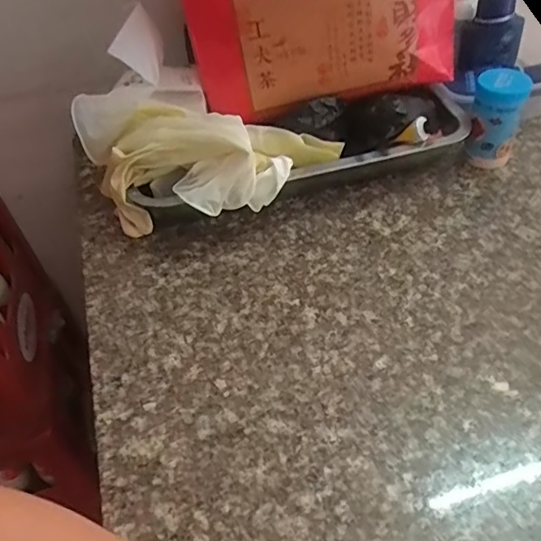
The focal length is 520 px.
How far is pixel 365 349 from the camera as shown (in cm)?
41.0

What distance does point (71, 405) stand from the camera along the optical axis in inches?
27.70

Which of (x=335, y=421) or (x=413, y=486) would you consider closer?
(x=413, y=486)

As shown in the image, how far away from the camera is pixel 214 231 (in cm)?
51.5

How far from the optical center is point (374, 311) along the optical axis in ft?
1.42

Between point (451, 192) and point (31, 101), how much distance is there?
51.4cm

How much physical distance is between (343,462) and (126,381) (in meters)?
0.18

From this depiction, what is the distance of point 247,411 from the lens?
0.38 m

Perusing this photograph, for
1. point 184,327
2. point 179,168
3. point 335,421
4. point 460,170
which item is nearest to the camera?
point 335,421

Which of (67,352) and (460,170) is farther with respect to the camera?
(67,352)

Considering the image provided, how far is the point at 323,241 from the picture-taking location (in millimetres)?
493

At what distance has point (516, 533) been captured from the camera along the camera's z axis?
0.31 metres

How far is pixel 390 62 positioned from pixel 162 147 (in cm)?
23.3

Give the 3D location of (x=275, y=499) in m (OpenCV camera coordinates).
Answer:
(0.003, 0.149, 0.337)

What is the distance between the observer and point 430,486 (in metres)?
0.34

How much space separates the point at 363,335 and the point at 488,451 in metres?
0.12

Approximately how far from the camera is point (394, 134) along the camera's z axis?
0.50 metres

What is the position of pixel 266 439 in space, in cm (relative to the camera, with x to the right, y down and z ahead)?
(-0.3, 11.9, 36.4)

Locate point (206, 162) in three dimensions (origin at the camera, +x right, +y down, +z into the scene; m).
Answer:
(-0.058, -0.098, 0.471)

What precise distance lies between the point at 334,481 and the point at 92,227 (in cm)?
37.4

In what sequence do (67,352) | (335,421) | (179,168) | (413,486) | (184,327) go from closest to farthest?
1. (413,486)
2. (335,421)
3. (184,327)
4. (179,168)
5. (67,352)

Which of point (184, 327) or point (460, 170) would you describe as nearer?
point (184, 327)

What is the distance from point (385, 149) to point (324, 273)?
5.60 inches
